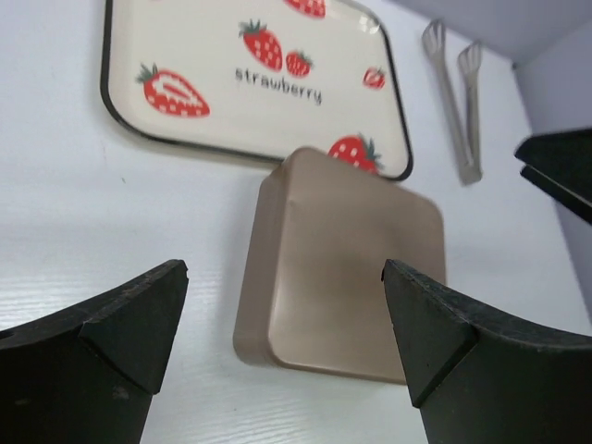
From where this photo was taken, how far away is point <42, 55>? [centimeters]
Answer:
The z-distance from the camera to point <42, 55> is 28.4 cm.
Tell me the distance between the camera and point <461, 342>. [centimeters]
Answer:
The scene depth at point <461, 342> is 8.2 cm.
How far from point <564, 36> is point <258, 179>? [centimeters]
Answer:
As the crow flies, point <258, 179> to point <564, 36> is 73.5 cm.
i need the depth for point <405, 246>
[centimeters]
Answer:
The distance from the camera to point <405, 246> is 33.4 cm.
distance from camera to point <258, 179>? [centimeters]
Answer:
From the lens, point <258, 179> is about 35.5 cm away.
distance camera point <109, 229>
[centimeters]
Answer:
Relative to the camera, point <109, 229> sits at a depth of 27.4 cm.
